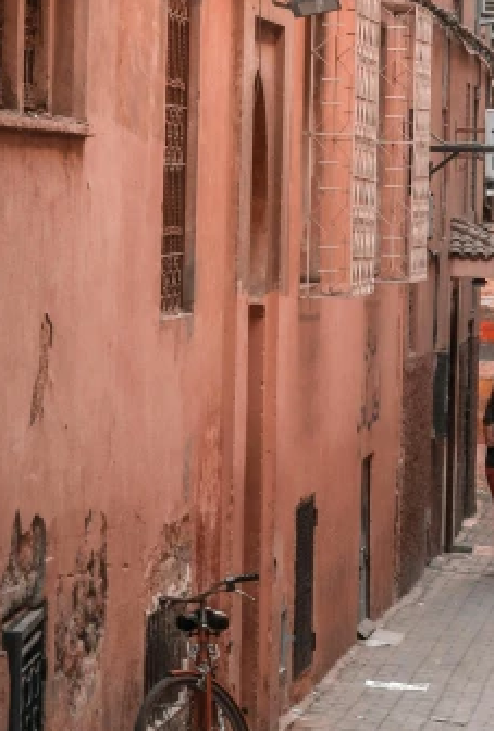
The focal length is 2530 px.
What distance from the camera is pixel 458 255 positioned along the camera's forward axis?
26825 millimetres

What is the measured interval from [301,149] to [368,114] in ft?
4.81

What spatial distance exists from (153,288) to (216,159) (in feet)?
6.01

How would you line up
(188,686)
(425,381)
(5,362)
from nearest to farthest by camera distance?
(5,362) < (188,686) < (425,381)

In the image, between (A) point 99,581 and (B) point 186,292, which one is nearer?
(A) point 99,581

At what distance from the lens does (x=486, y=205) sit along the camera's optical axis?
33920 mm

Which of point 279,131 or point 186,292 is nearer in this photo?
point 186,292

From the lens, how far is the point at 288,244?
50.4ft

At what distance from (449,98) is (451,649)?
908cm

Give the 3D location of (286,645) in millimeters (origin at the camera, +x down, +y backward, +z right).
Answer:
(1739, -15728, 244)

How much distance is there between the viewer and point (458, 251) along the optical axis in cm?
2678

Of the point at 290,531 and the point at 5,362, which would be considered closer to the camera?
the point at 5,362

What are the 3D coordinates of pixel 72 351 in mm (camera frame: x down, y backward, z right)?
(-57, -10231, -704)

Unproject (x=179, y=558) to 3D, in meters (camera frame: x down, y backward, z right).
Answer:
(0.95, -12.53, -0.33)

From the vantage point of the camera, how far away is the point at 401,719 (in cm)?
1574

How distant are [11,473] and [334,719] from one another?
6.79 metres

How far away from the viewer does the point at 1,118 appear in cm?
903

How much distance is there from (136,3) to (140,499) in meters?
2.25

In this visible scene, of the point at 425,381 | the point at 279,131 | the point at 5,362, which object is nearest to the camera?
the point at 5,362

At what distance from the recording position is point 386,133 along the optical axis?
739 inches

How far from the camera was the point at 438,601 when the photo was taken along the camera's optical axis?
869 inches

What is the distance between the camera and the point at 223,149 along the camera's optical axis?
1361 centimetres

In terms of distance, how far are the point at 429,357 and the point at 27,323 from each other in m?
15.1
